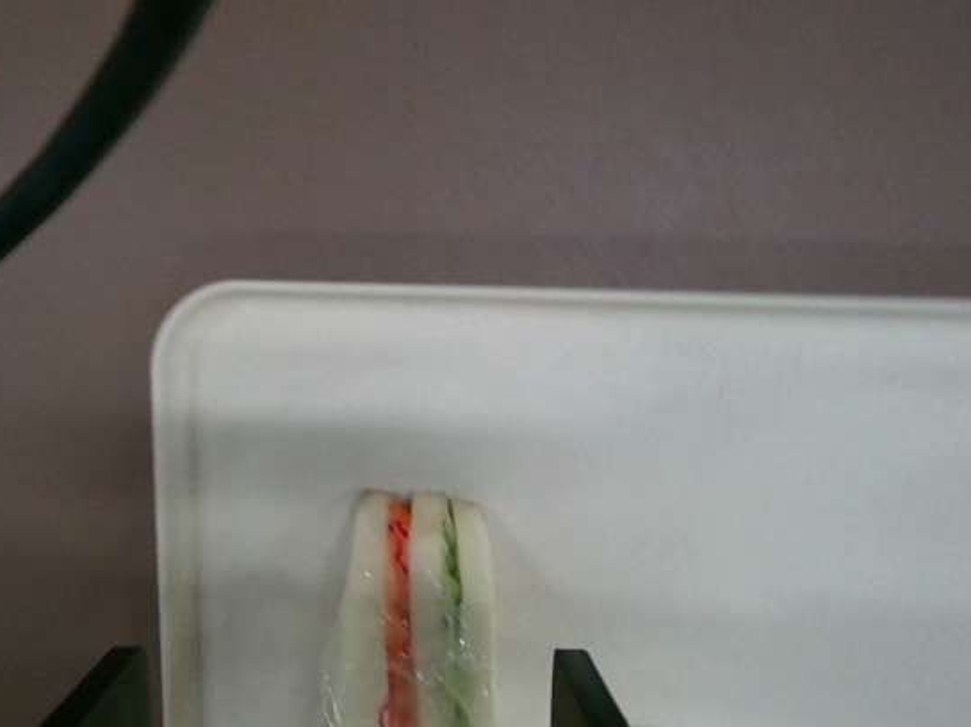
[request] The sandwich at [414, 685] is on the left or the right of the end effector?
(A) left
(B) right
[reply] (B) right
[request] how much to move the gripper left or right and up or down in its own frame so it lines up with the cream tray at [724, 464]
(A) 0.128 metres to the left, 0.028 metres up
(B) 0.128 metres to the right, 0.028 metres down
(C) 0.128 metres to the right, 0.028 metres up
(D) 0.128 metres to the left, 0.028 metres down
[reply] (C) 0.128 metres to the right, 0.028 metres up
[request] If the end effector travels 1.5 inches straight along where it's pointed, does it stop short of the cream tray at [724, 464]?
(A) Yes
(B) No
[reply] (A) Yes
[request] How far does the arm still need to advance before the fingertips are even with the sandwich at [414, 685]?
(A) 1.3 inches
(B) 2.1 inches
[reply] (B) 2.1 inches
